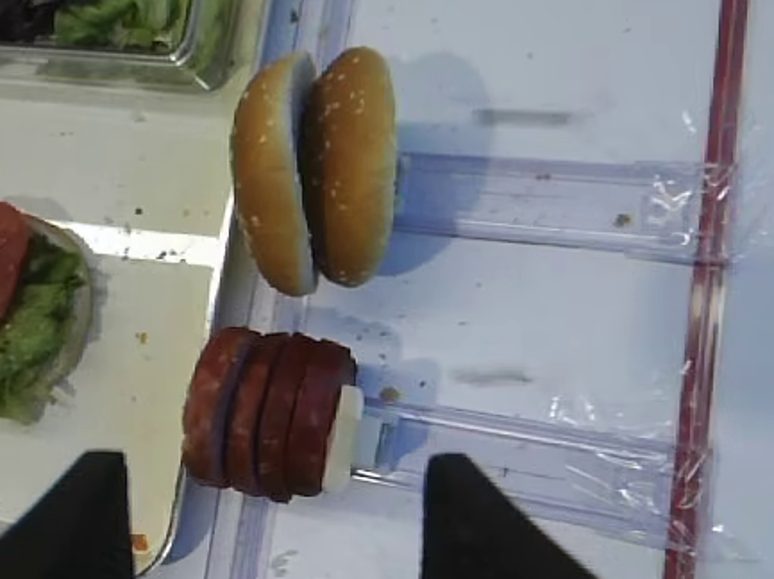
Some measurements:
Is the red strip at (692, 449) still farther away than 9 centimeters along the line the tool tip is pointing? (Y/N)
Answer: Y
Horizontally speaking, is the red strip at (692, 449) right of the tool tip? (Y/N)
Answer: Y
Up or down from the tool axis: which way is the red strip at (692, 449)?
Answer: down
